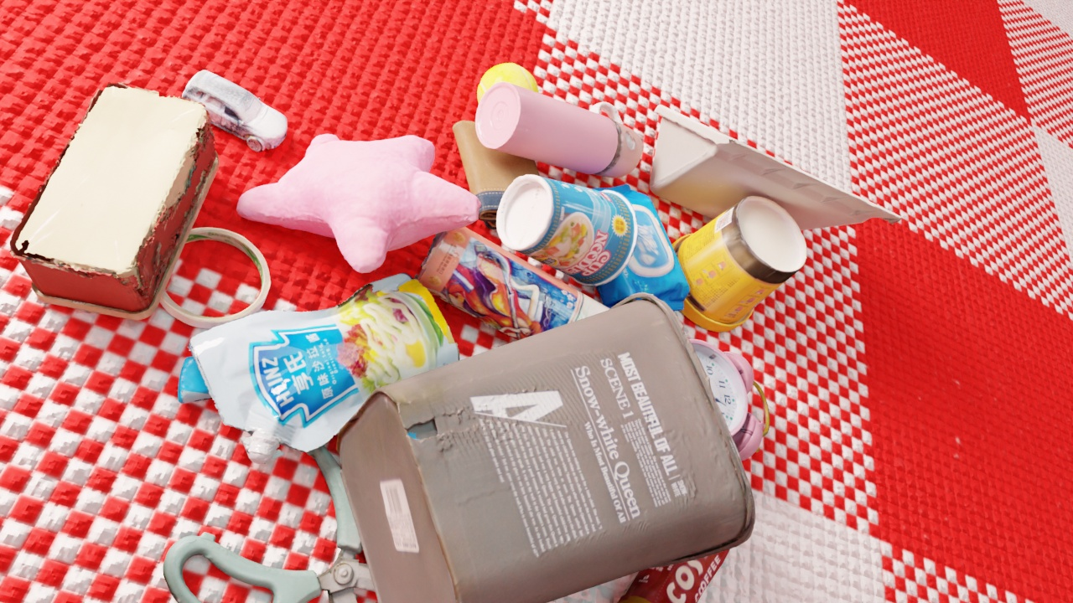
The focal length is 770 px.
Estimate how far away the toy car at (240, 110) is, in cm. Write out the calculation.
Edge pixels: (189, 80), (282, 141)
Actual size across the line of sight ≈ 9.8 cm
Size in the image = √((282 - 189)² + (141 - 80)²) = 111 px
Distance = focal length × actual size / size in the image = 770 × 9.8 / 111 = 68.0 cm
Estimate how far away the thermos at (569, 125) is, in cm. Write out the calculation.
Edge pixels: (477, 107), (640, 159)
Actual size across the line of sight ≈ 17.9 cm
Size in the image = √((640 - 477)² + (159 - 107)²) = 171 px
Distance = focal length × actual size / size in the image = 770 × 17.9 / 171 = 80.6 cm
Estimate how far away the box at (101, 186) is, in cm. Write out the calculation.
Edge pixels: (167, 96), (68, 305)
Actual size across the line of sight ≈ 16.9 cm
Size in the image = √((167 - 68)² + (305 - 96)²) = 231 px
Distance = focal length × actual size / size in the image = 770 × 16.9 / 231 = 56.3 cm
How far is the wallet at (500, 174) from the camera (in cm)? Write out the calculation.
Edge pixels: (454, 123), (518, 176)
Actual size across the line of sight ≈ 8.5 cm
Size in the image = √((518 - 454)² + (176 - 123)²) = 83 px
Distance = focal length × actual size / size in the image = 770 × 8.5 / 83 = 78.9 cm
